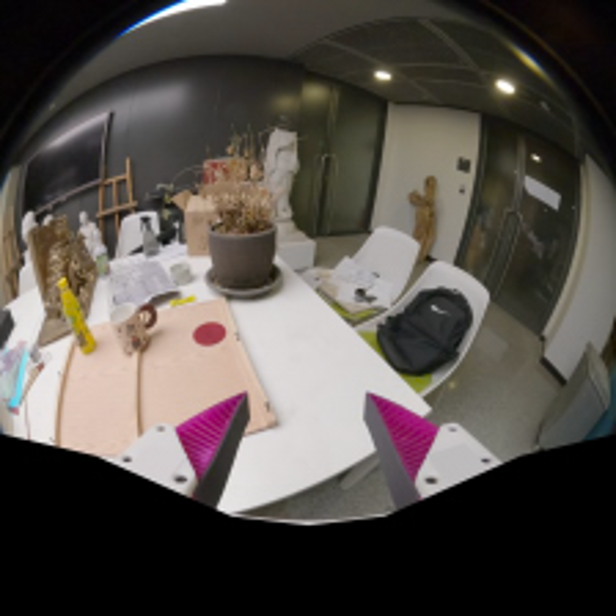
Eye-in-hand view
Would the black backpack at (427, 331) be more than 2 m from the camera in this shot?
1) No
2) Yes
1)
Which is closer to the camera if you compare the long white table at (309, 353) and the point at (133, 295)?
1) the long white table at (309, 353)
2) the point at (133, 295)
1)
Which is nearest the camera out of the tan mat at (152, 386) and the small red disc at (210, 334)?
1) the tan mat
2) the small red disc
1)
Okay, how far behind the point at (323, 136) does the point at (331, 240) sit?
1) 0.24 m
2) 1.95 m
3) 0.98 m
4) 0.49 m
3)
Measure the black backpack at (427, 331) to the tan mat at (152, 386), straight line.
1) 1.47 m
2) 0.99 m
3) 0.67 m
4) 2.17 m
2)
